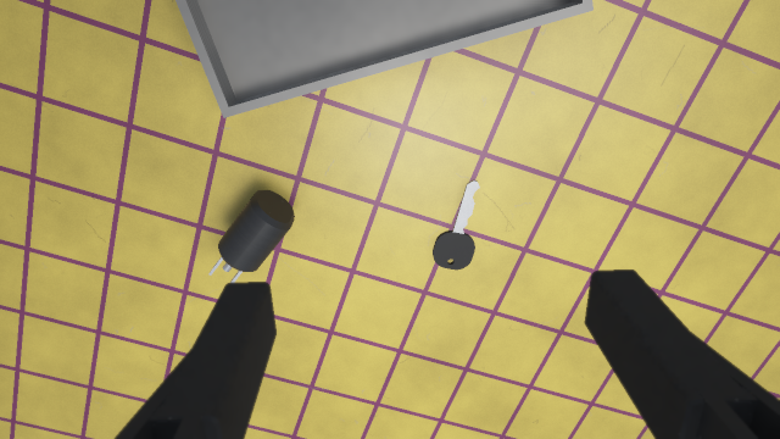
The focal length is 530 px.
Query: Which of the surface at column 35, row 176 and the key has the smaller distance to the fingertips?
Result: key
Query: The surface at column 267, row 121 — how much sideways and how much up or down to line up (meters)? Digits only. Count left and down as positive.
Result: (0.075, -0.001)
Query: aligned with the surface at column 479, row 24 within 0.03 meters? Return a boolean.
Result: False
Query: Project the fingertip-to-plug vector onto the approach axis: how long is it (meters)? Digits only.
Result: 0.150
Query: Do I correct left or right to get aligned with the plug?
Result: left
